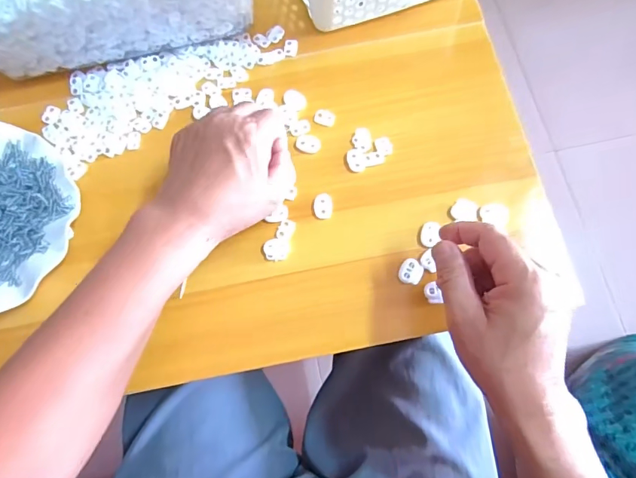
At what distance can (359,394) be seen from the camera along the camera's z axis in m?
0.449

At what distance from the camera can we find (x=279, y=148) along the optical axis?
1.192ft

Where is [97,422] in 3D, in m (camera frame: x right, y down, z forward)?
(-0.145, 0.121, 0.288)

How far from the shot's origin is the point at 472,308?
296 mm

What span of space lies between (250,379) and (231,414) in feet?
0.140

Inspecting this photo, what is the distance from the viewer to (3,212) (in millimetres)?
393

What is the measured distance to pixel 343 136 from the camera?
1.381ft

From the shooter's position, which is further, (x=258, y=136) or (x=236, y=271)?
(x=236, y=271)

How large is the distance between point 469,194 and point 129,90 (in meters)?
0.348

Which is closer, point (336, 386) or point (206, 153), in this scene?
point (206, 153)

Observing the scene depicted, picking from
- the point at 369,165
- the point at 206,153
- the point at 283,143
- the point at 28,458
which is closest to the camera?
the point at 28,458

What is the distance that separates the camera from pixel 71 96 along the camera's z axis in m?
0.436

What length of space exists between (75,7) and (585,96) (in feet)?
4.209

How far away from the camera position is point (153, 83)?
17.19 inches

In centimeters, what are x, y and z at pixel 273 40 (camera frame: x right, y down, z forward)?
(-4.6, -20.8, 44.9)

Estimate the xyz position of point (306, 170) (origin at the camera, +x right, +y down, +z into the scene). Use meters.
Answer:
(-0.011, -0.066, 0.413)

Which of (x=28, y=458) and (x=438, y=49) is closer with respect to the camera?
(x=28, y=458)

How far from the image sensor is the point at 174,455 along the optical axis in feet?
1.378

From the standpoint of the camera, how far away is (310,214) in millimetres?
402

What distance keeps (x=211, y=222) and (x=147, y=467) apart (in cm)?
26.9

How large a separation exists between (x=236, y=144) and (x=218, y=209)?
0.050 m

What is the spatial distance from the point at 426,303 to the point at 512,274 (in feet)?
0.343

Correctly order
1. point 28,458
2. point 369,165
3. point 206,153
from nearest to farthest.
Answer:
point 28,458 → point 206,153 → point 369,165
